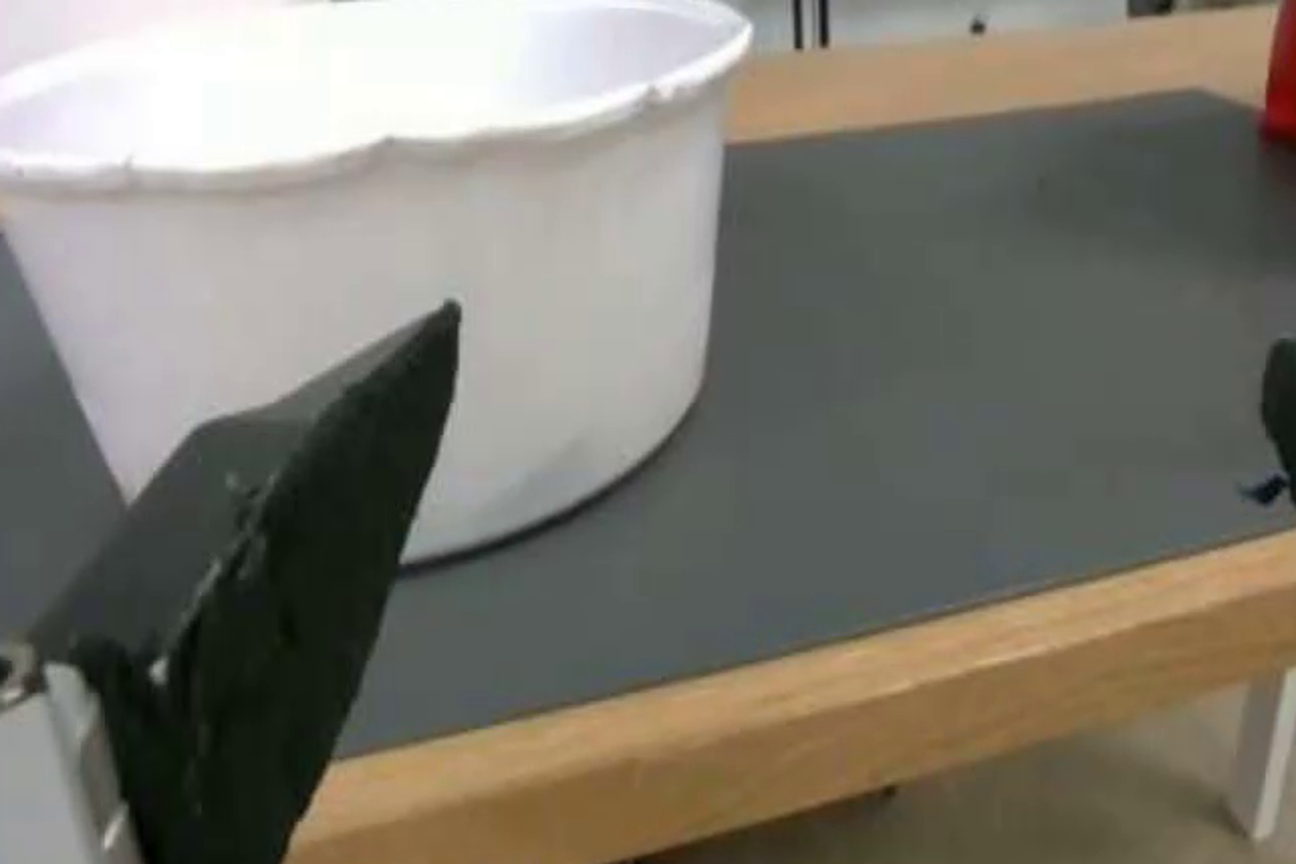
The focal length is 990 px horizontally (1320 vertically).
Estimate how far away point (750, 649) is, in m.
0.245
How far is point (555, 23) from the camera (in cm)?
39.4
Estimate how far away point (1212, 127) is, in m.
0.585
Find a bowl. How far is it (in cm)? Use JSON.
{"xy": [361, 218], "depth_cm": 22.7}
